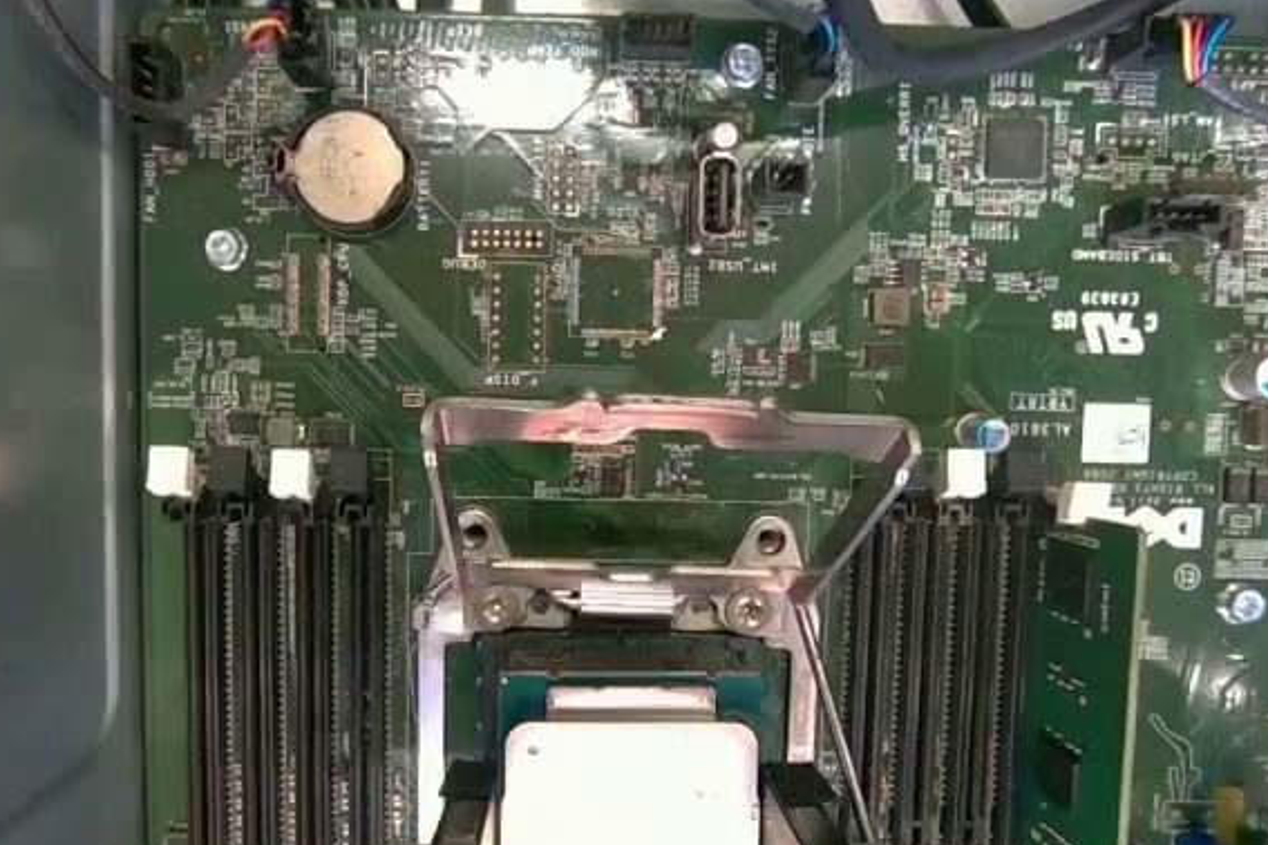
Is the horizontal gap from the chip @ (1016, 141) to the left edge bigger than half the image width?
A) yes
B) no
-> A
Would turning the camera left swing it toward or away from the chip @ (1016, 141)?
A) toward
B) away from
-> B
